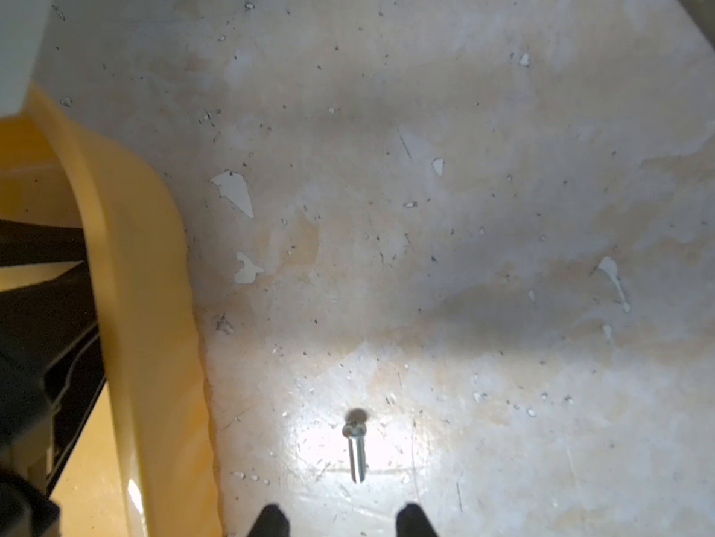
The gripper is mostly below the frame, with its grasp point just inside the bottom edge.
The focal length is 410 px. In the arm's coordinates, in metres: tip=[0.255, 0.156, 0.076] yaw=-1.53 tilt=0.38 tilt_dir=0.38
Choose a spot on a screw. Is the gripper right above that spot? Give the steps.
Screw: pixel (354, 431)
Where the gripper would land: (343, 416)
Error right in the image ~ 0.004 m
Error up in the image ~ -0.005 m
Image right, in the arm's axes = (cos(yaw), sin(yaw)) = (cos(-1.53), sin(-1.53)) = (0.041, -0.999)
Image up, in the arm's axes = (-sin(yaw), cos(yaw)) = (0.999, 0.041)
Move = error right * image right + error up * image up = 0.004 * (0.041, -0.999) + (-0.005) * (0.999, 0.041) = (-0.005, -0.004) m
Goal = tip + move = (0.255, 0.156) + (-0.005, -0.004) = (0.250, 0.152) m
Length of the move = sqrt((-0.005)**2 + (-0.004)**2) = 0.006 m
Lined up (within 0.02 m)? 0.006 < 0.02, so yes
